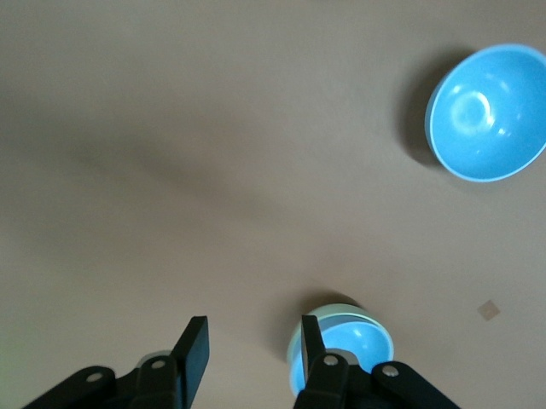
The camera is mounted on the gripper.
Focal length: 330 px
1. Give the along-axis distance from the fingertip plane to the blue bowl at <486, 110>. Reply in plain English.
About 0.227 m along the axis.
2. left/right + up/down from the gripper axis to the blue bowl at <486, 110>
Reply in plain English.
Translate 0.252 m right and 0.156 m up.
